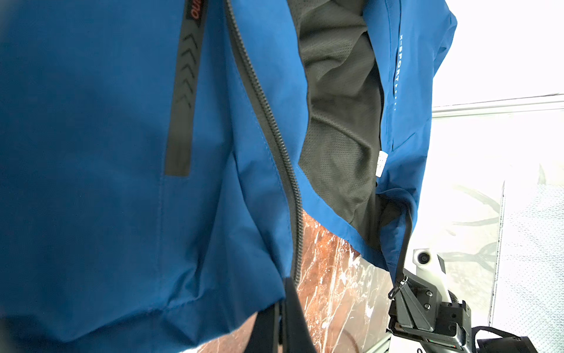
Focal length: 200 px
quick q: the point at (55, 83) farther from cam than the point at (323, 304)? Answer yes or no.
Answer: no
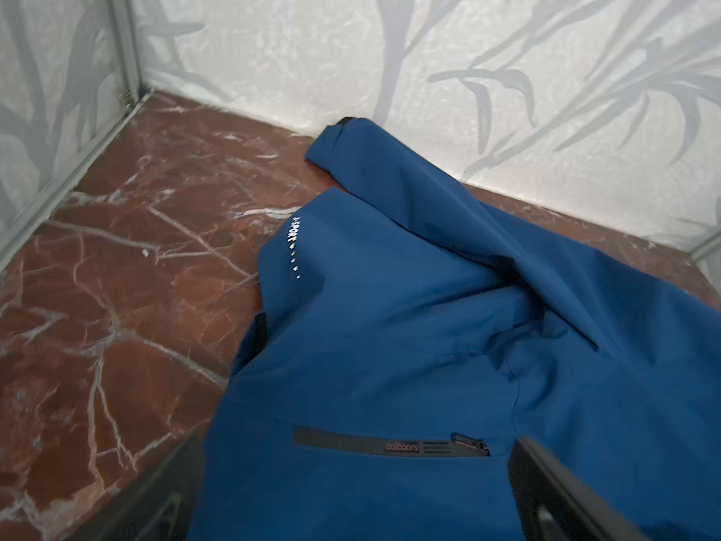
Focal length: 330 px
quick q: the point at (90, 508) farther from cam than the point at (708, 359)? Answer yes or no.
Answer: no
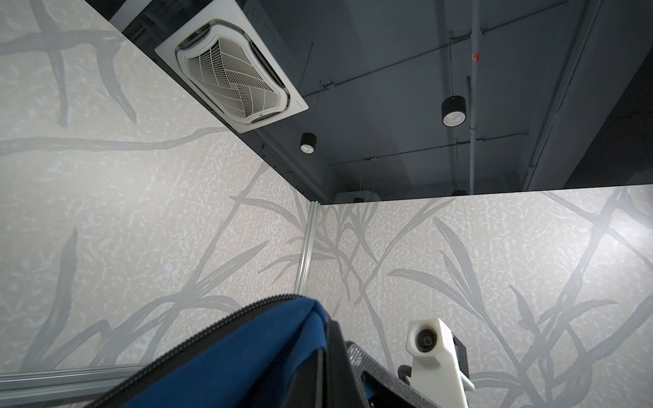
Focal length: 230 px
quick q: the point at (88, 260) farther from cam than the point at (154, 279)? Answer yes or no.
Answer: no
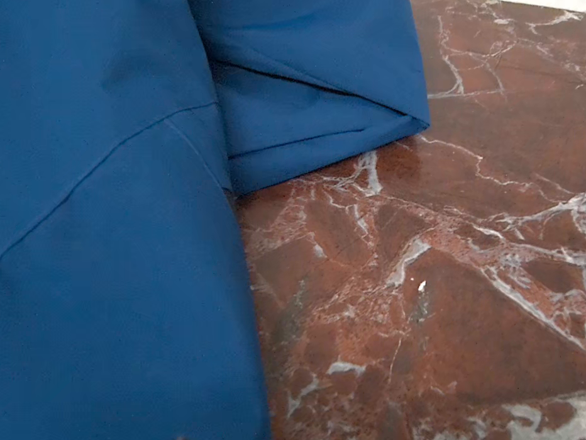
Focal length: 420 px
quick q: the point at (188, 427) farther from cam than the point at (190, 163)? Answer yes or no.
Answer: no
